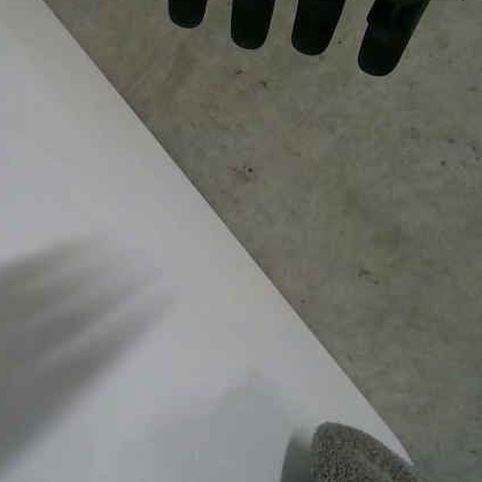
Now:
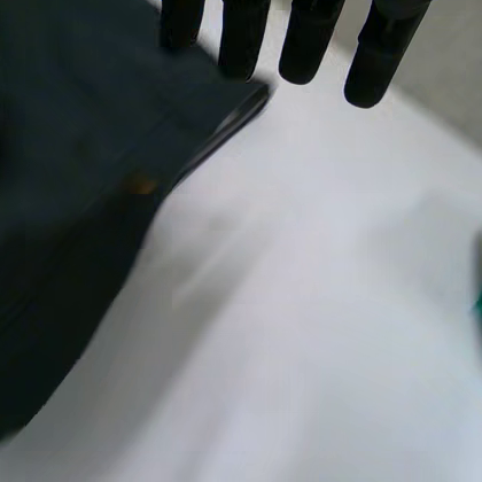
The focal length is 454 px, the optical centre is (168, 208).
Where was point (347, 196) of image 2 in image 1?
[142, 369]
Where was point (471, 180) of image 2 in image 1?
[299, 366]
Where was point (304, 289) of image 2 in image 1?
out of view
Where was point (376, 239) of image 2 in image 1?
[163, 438]
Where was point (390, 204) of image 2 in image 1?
[197, 388]
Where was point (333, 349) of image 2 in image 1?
out of view
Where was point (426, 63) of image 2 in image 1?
[277, 230]
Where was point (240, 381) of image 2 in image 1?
out of view
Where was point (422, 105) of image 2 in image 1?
[268, 270]
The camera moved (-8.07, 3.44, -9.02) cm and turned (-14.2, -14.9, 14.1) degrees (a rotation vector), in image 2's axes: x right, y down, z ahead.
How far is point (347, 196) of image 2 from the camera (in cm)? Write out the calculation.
Same point in image 1: (142, 369)
Lens distortion: small
Without the rotation = (142, 369) rotated by (14.2, 14.9, -14.1) degrees = (285, 241)
Disparity in x = 285 - 347 = -62 px
Pixels from centre = 285 - 168 = 117 px
Depth = (focal length * move right - pixels from centre * move ahead) / disparity = (454 * (-8.07) - 117 * (-9.02)) / (-62) = (-3663.78 - (-1055.34)) / (-62) = -2608.44 / (-62) = 42.1 cm
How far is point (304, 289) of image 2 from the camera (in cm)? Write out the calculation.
Same point in image 1: out of view, so can't triangulate
Depth: about 32.6 cm
